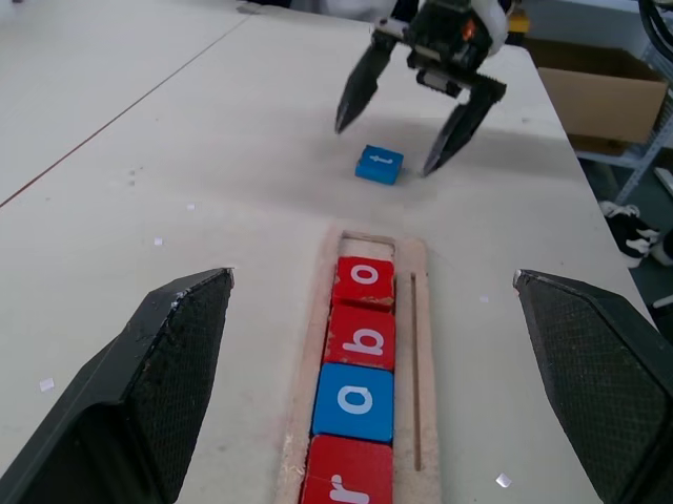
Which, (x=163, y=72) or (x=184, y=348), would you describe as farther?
(x=163, y=72)

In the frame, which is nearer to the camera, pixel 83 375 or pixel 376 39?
pixel 83 375

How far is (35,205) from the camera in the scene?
24.0cm

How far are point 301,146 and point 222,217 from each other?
4.09 inches

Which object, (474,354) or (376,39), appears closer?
(474,354)

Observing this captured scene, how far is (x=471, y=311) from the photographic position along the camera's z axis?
0.732ft

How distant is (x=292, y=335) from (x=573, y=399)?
0.449ft

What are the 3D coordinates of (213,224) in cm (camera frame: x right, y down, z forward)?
(-7.2, -1.8, 24.8)

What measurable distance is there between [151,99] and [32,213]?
16.2cm

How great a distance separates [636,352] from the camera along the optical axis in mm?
65

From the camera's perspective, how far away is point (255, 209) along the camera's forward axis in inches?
10.35

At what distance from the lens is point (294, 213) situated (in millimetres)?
265

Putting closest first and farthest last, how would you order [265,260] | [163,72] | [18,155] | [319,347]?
[319,347]
[265,260]
[18,155]
[163,72]

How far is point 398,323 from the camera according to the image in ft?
0.68

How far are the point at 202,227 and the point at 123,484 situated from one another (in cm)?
19.6

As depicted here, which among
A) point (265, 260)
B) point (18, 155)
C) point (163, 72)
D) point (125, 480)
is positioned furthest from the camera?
point (163, 72)

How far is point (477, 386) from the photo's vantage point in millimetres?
189

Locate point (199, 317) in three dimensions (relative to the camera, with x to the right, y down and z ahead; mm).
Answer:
(-26, 12, 81)

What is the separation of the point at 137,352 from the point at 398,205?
0.781 feet

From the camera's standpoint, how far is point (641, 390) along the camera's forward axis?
0.06 m

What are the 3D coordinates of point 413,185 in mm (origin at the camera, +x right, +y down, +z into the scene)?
(57, -51, 305)

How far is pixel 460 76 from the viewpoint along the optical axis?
11.17 inches

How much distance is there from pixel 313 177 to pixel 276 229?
6.3cm
